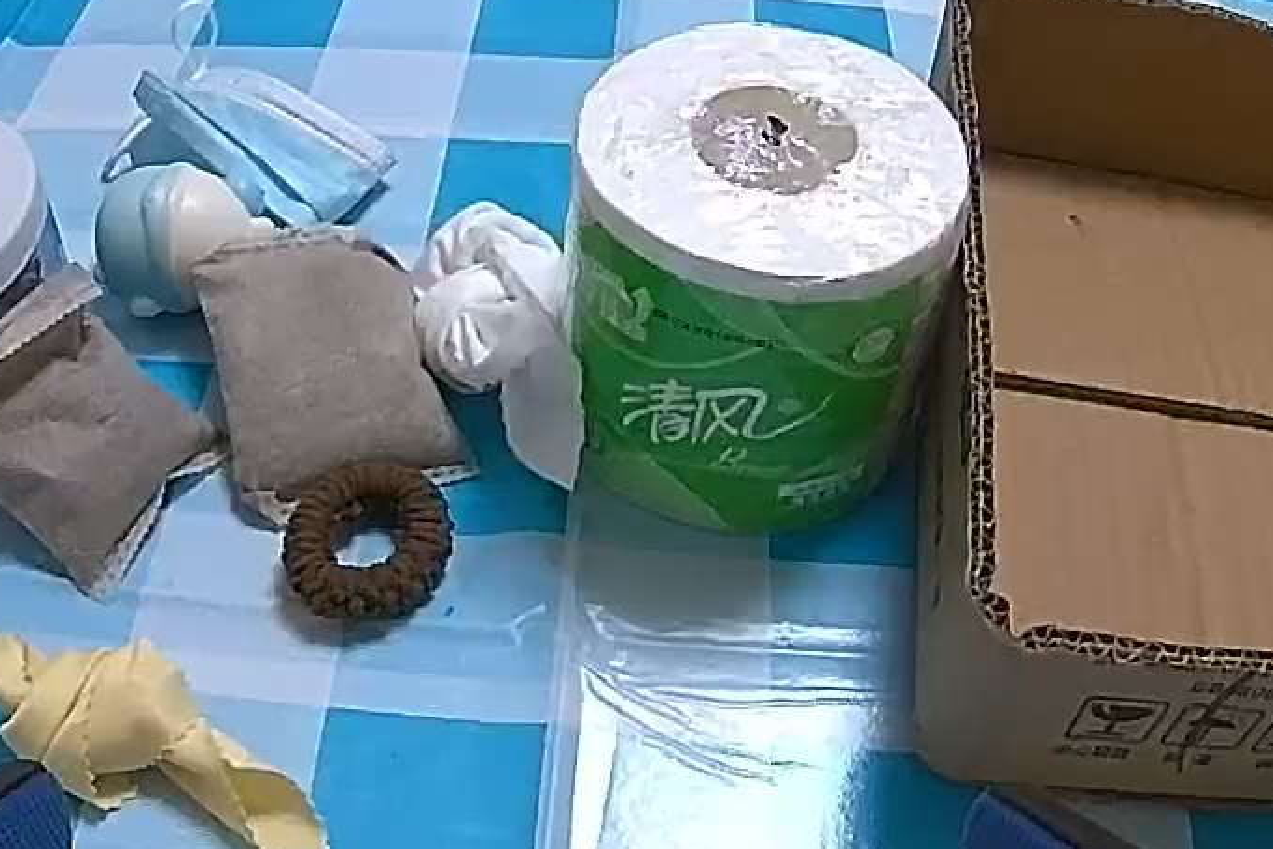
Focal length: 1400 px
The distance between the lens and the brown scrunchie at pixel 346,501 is 36.1 cm.
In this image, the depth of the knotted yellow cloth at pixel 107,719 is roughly 31.2 cm.
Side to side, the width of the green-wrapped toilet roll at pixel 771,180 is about 8.7 cm.
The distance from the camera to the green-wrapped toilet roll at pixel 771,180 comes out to 31.5 cm.
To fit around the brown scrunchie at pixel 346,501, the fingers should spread 4.3 cm.
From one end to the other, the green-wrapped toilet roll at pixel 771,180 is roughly 13.3 cm.
